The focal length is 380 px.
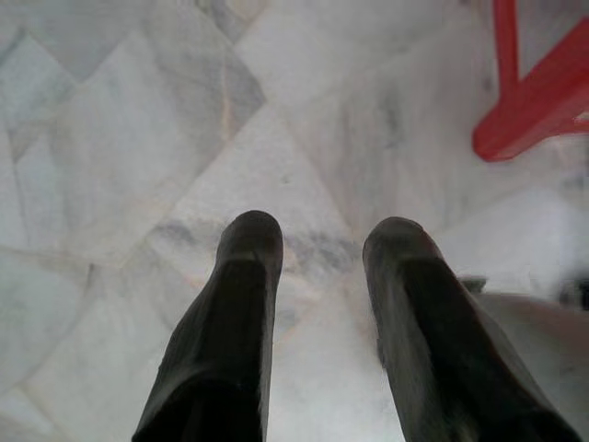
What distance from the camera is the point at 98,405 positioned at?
0.71m

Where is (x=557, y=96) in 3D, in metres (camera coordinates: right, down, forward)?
(0.298, -0.144, 0.420)

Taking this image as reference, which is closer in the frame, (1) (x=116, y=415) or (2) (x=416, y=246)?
(2) (x=416, y=246)

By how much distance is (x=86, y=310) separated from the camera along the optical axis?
2.386ft

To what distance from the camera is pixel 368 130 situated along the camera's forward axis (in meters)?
0.66

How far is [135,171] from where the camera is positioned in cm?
72.7

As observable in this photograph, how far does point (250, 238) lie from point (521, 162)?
2.171ft

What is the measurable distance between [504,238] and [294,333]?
391 mm

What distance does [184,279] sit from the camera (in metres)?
0.70

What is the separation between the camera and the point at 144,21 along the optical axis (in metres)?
0.76

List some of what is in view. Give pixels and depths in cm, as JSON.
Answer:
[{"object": "marble floor", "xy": [138, 138], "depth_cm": 73.2}]

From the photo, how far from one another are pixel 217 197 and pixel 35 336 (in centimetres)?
47.8

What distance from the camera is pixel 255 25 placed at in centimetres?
70.2

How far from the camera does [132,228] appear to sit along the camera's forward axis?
718mm

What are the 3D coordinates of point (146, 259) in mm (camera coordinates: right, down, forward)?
(-288, 72, 710)

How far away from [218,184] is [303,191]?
0.16 meters

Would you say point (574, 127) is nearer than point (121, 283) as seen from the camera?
Yes

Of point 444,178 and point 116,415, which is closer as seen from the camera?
point 444,178
